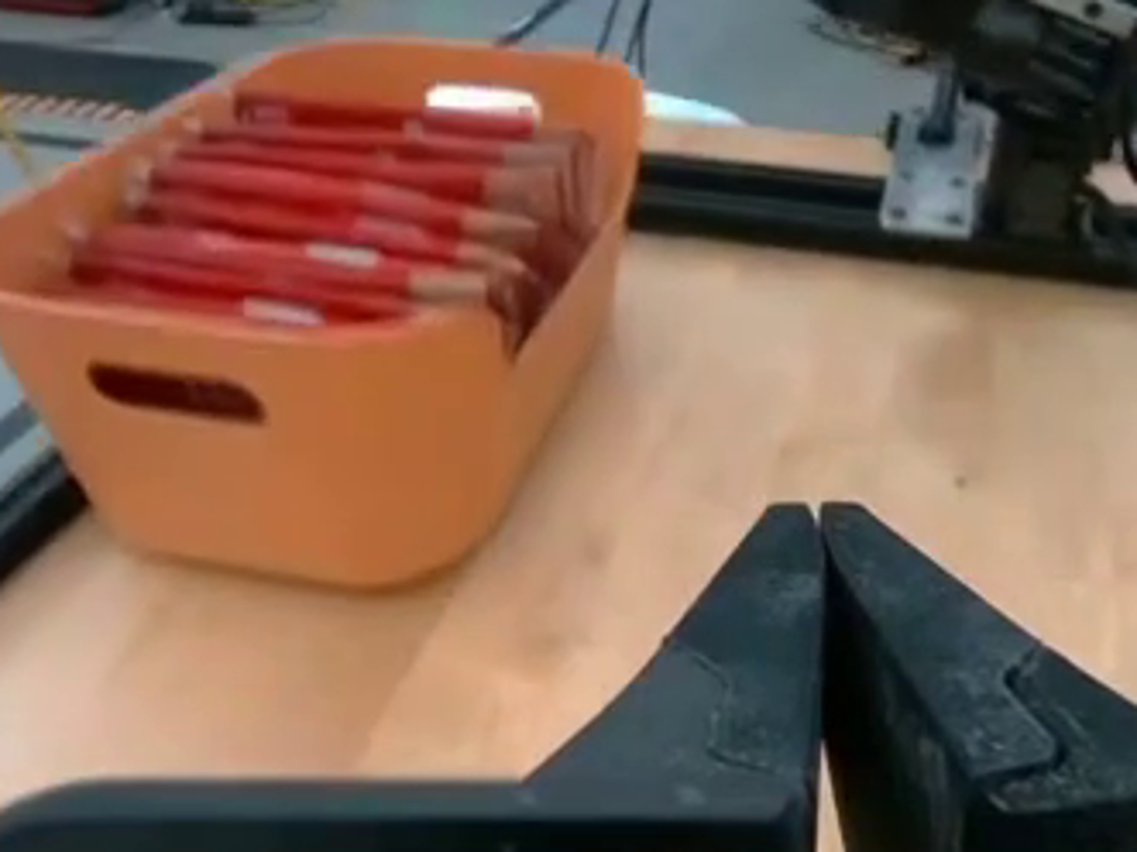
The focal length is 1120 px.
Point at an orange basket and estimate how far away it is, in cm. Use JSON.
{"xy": [279, 451], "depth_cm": 34.7}
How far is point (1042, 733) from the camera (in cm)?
6.3
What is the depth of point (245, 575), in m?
0.403
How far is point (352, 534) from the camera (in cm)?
37.0
